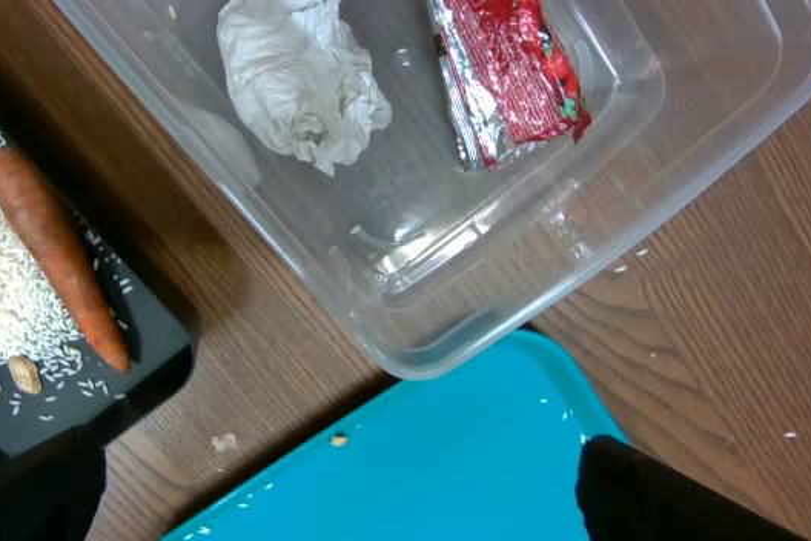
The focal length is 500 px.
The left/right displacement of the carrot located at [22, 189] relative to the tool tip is 15 cm to the left.
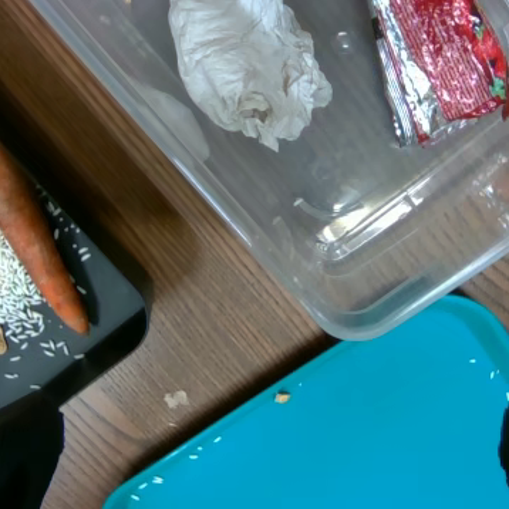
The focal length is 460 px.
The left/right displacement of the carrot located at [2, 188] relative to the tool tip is 14 cm to the left.
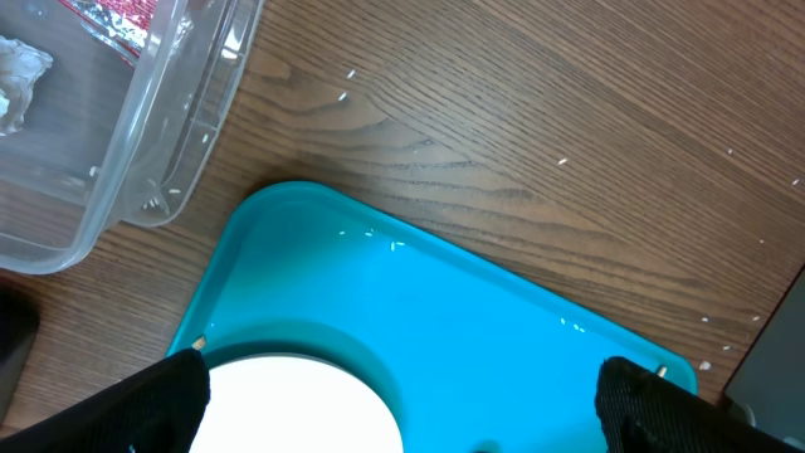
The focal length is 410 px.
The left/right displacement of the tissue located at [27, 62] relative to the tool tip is 20 cm to the left.
